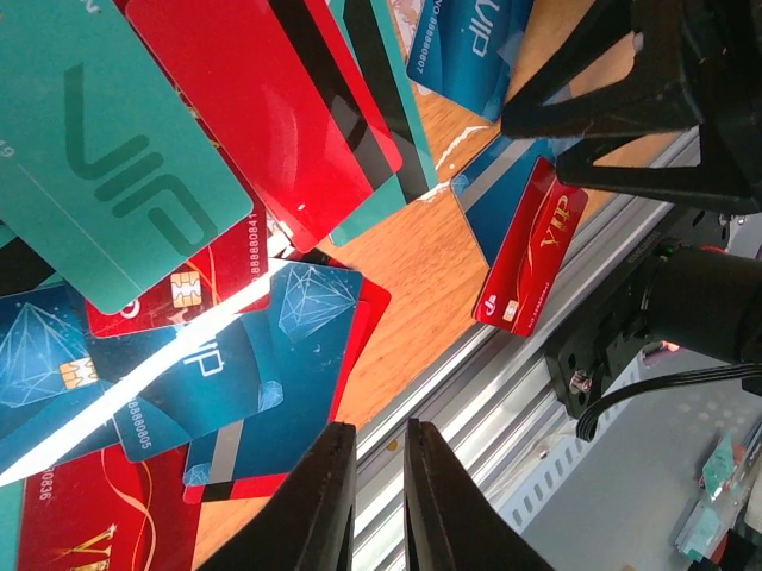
1. Measuring horizontal pixel position from the image's left edge, is the red credit card @ (294, 115) farther from that edge than the red VIP card @ (99, 512)?
yes
2. Would the teal diamond-print card @ (120, 189) have a bigger row number than the red VIP card @ (99, 512) in an image array where row 0 is the top?
no
3. If the image is covered over from the bottom upward, is the red credit card @ (294, 115) hidden before the red VIP card @ (99, 512)?
no
4. Which of the gripper's sides, right or left, faces the red VIP card @ (99, 512) from the wrist camera's view?
left
5. Sliding the teal diamond-print card @ (120, 189) straight sideways in the image until it meets the red credit card @ (294, 115), which direction would it travel: right or left?
right
